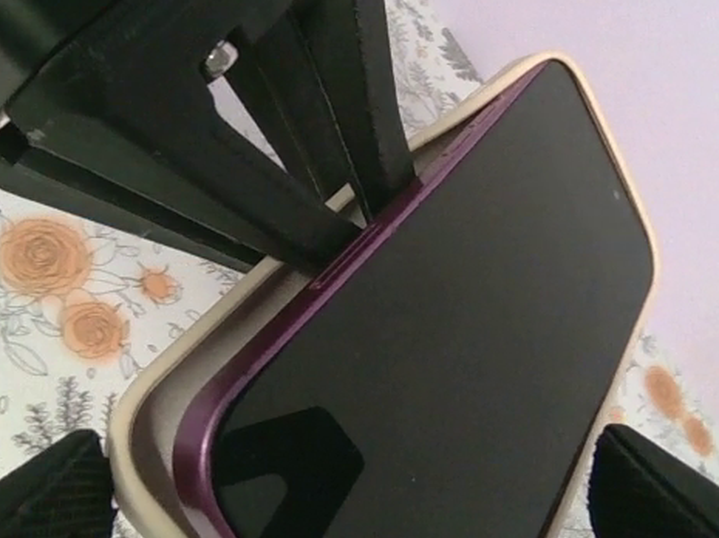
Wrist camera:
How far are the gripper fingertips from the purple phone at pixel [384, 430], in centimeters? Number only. 0.9
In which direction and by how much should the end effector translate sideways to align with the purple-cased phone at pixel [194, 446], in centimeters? left: 2.0
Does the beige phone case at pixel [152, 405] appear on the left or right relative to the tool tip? left
